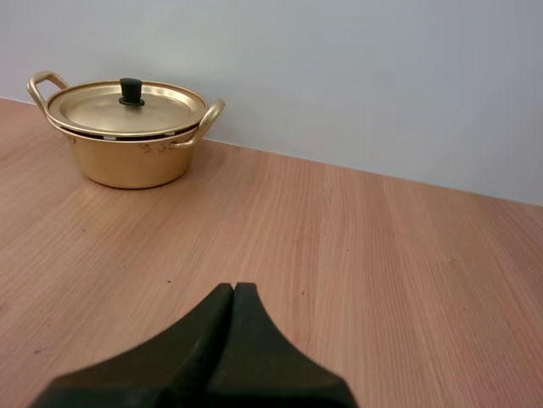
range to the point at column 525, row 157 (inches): 17.3
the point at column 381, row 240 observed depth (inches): 14.0
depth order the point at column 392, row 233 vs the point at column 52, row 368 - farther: point at column 392, row 233
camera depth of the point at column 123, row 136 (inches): 12.2
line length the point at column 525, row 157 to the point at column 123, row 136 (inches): 19.7
